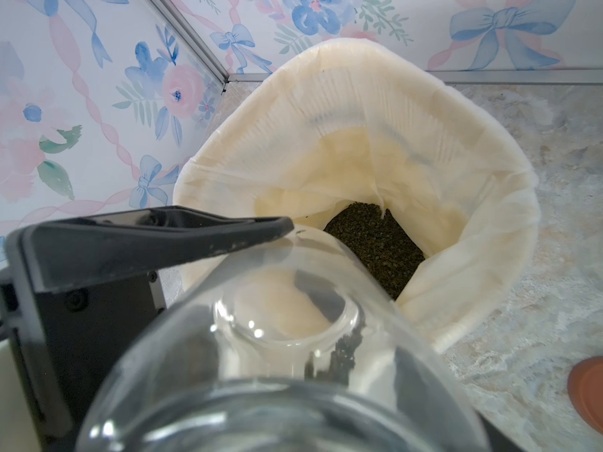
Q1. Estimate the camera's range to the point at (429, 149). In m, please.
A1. 0.230

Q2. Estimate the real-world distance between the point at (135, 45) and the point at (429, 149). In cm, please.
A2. 71.8

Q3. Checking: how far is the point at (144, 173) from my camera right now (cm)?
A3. 68.3

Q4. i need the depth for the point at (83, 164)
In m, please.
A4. 0.557

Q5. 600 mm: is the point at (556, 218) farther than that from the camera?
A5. no

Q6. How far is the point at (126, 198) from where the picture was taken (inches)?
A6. 25.8

